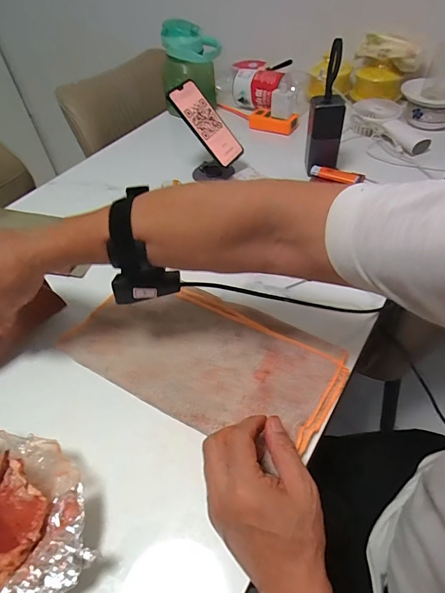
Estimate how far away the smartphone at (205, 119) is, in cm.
64.9
